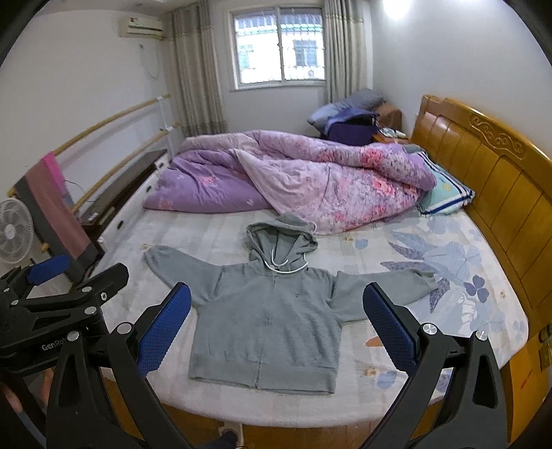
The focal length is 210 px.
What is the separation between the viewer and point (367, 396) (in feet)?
1.33

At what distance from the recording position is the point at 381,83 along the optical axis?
7.510 feet

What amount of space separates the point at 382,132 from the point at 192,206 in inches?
85.64

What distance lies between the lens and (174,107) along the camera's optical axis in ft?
9.49

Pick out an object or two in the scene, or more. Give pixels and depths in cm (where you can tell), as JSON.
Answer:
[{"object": "striped pillow", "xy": [445, 193]}, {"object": "fan", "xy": [14, 231]}, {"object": "grey zip hoodie", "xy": [269, 332], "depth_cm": 58.0}]

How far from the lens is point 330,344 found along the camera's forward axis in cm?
53.1

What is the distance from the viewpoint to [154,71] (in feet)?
7.41

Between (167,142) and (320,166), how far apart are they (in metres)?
2.63

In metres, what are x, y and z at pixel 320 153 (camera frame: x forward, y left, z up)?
(1.172, -0.266, 0.419)

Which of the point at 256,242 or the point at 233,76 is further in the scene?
the point at 233,76

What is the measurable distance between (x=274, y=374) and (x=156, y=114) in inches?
136.64

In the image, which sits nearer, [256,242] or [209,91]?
[256,242]

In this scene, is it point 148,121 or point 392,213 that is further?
point 148,121

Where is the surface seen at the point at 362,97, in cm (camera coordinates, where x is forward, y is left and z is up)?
(239.2, -122.4, 177.6)

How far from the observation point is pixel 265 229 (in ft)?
2.84

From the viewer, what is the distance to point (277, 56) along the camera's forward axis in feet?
8.41

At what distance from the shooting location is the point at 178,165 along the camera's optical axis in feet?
4.42

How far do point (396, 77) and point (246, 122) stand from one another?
93.55 inches
